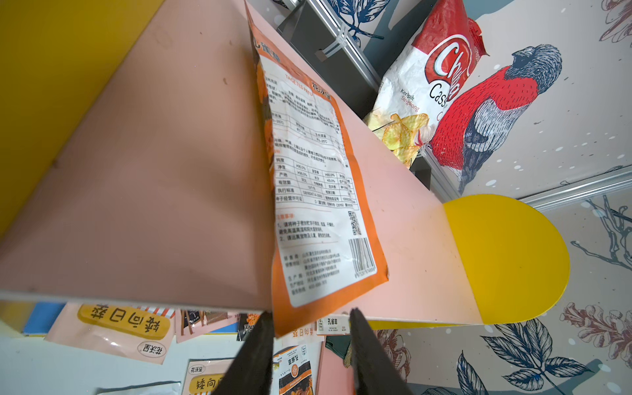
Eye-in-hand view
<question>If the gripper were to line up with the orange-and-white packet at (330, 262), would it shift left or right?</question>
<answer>Right</answer>
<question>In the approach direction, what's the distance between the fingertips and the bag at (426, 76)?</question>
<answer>Approximately 0.264 metres</answer>
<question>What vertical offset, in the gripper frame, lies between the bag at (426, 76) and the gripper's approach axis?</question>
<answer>Up: 0.085 metres</answer>
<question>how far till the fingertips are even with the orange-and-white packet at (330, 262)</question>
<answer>Approximately 0.032 metres</answer>
